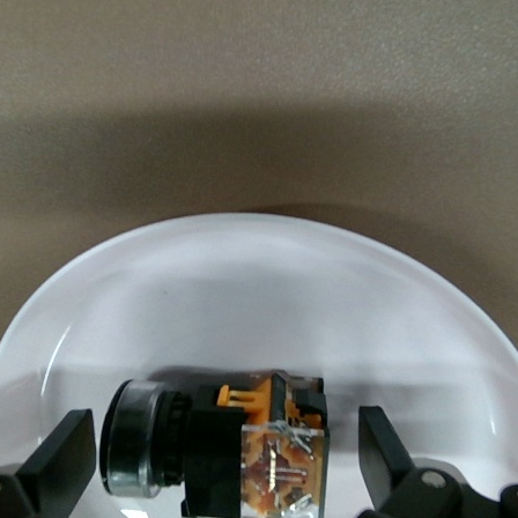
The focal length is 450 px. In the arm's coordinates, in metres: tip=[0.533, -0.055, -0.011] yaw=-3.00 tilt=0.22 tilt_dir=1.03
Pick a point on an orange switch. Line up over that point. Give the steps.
Orange switch: at (231, 452)
Going straight down, the gripper lands at: (226, 415)
Offset right in the picture ≈ 0.008 m
Offset up in the picture ≈ 0.011 m (as if seen from straight overhead; perspective puts the point's pixel below the landing spot)
Picture right, in the arm's axes = (cos(yaw), sin(yaw)) = (cos(-3.00), sin(-3.00)) = (-0.990, -0.141)
Picture up, in the arm's axes = (-sin(yaw), cos(yaw)) = (0.141, -0.990)
Move = offset right · picture right + offset up · picture up = 0.008 · (-0.990, -0.141) + 0.011 · (0.141, -0.990) = (-0.006, -0.012) m
Target = tip + move = (0.533, -0.055) + (-0.006, -0.012) = (0.527, -0.067) m
Length of the move = √((-0.006)² + (-0.012)²) = 0.013 m
Lined up to begin with (within 0.02 m)? 0.013 < 0.02, so yes
